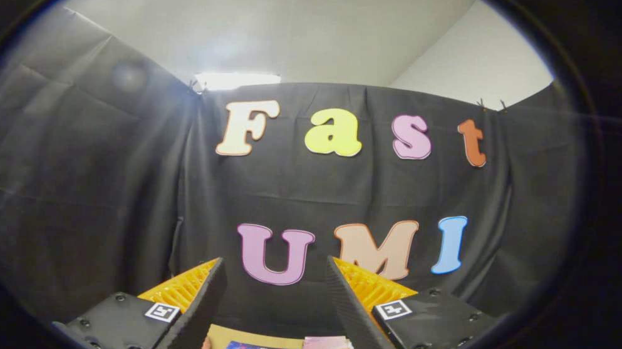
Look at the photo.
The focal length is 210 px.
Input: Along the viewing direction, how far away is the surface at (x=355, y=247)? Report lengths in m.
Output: 0.757 meters
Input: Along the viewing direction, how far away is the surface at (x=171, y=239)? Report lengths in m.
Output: 0.773 meters
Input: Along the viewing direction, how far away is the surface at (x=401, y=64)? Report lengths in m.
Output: 2.233 meters
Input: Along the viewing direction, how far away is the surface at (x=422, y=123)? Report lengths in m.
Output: 0.860 meters
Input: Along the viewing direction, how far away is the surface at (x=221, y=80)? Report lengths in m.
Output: 2.530 meters
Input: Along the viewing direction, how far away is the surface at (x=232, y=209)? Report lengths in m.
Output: 0.850 meters
